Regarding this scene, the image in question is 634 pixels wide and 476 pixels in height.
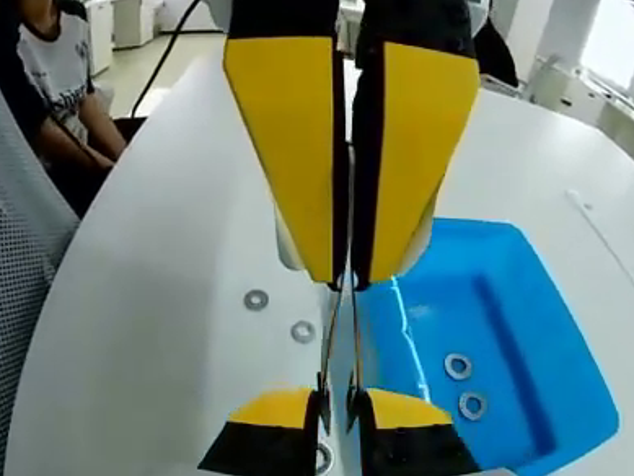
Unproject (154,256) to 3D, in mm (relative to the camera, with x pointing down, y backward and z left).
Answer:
(13, -228, 117)

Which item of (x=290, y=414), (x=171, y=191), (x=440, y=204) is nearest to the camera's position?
(x=290, y=414)

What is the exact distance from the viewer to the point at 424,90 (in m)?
0.059

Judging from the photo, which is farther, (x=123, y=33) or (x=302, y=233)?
(x=123, y=33)

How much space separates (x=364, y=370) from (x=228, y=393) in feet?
0.255

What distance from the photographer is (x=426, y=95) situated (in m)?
0.059

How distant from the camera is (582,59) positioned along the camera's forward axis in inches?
117.32

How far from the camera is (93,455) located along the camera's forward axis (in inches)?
4.89

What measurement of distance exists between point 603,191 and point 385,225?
617 millimetres

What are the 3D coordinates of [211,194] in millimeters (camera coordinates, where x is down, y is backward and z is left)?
(-37, -286, 92)

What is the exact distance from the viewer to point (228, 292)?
217mm

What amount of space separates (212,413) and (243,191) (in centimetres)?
19.1

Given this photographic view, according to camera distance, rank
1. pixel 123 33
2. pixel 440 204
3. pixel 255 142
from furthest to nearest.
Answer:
pixel 123 33 → pixel 440 204 → pixel 255 142

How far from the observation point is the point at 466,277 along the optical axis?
24.5cm

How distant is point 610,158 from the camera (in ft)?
1.971

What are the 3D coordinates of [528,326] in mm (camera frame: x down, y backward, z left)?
(61, -197, -143)

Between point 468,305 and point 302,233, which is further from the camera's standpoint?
point 468,305

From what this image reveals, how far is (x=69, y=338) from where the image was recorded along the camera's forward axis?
16.9 cm

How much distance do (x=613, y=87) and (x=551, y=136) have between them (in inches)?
184.61

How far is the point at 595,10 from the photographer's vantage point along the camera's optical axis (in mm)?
2489

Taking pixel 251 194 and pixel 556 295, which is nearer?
pixel 556 295

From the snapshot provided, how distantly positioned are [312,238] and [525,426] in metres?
0.199

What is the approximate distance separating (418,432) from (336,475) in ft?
0.319
